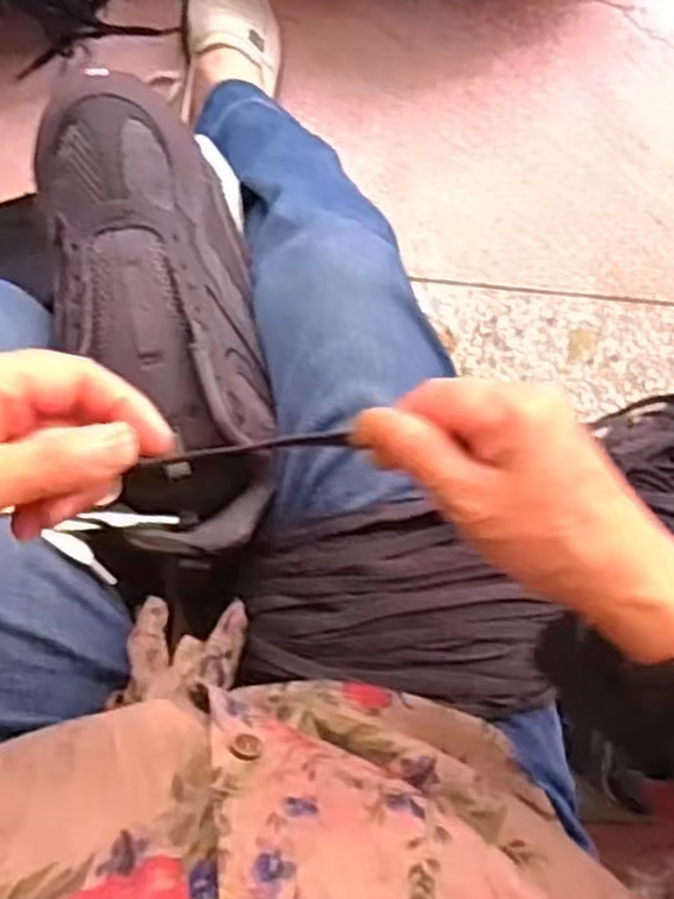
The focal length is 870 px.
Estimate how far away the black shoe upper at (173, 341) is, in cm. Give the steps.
Opposite edges: (108, 72), (206, 632)
Actual size ≈ 30.2 cm
Size in pixels = √((206 − 108)² + (632 − 72)²) = 569 px
Distance = focal length × actual size ÷ size in pixels = 870 × 30.2 ÷ 569 = 46.2 cm
